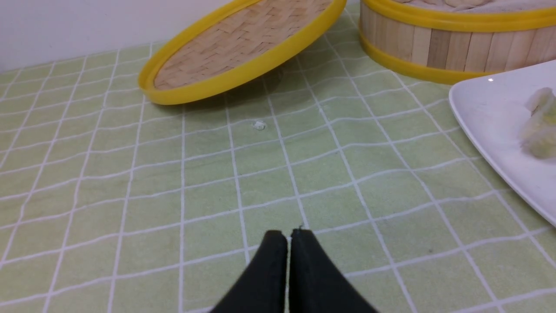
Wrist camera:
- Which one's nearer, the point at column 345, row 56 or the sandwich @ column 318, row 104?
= No sandwich in view.
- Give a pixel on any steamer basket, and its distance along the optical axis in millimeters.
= column 434, row 47, 393 mm
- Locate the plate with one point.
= column 491, row 112
